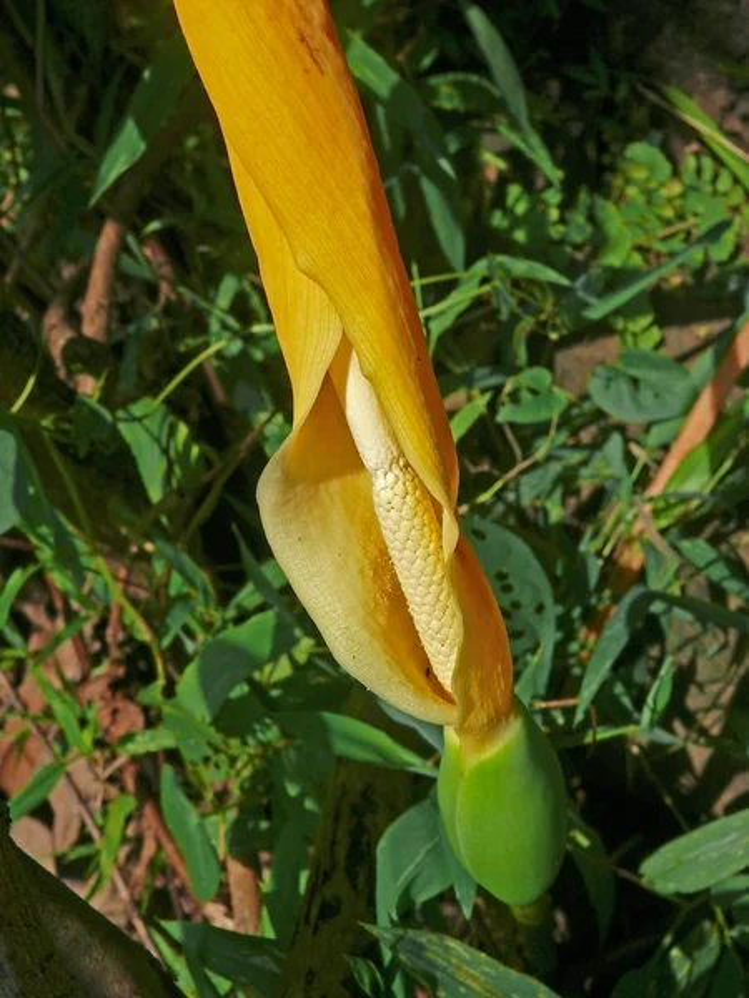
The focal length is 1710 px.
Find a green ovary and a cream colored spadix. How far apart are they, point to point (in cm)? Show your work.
Green ovary: at (506, 809), depth: about 42.1 cm
Cream colored spadix: at (405, 524), depth: about 40.4 cm
Difference across the image: about 7.5 cm
Depth difference = 42.1 - 40.4 = 1.7 cm
Distance = sqrt(difference across the image^2 + depth difference^2) = sqrt(7.5^2 + 1.7^2) = 7.7 cm
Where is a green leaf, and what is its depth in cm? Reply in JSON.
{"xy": [423, 145], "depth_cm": 54.7}
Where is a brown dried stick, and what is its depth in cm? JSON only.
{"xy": [102, 281], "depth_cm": 60.7}
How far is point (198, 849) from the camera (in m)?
0.54
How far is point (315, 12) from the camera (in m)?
0.34
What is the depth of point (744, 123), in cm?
61.9
